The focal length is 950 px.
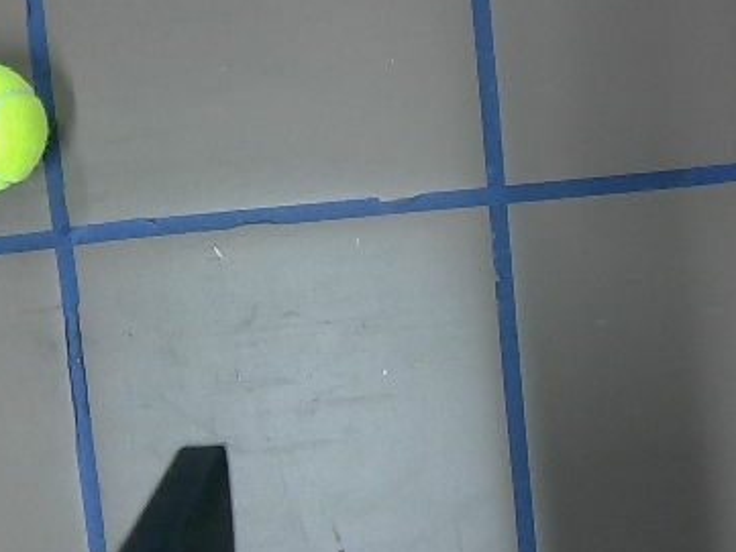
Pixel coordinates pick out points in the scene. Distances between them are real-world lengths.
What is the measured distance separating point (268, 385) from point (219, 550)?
0.394 m

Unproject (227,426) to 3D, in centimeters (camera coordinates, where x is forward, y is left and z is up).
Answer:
(53.7, 7.7, -8.3)

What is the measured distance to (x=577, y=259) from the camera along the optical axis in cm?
50.7

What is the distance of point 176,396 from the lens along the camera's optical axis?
538 millimetres

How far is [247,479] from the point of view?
0.539 m

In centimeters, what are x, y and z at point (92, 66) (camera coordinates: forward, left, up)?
(52.3, 14.8, 11.3)

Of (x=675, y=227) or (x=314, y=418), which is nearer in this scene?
(x=675, y=227)

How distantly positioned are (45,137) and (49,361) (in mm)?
124

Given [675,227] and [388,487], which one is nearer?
[675,227]

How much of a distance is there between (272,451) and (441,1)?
26.2cm

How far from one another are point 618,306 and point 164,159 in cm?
25.8

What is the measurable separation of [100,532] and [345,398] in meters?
0.158

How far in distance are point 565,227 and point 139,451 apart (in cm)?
26.5

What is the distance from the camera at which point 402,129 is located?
50.9cm

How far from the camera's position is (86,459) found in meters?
0.548

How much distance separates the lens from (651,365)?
0.509 metres

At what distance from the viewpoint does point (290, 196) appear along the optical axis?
1.704 feet

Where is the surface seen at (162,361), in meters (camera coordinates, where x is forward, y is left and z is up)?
(0.537, 0.112, -0.047)

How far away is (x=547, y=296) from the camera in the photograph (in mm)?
511

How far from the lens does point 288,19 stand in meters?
0.509
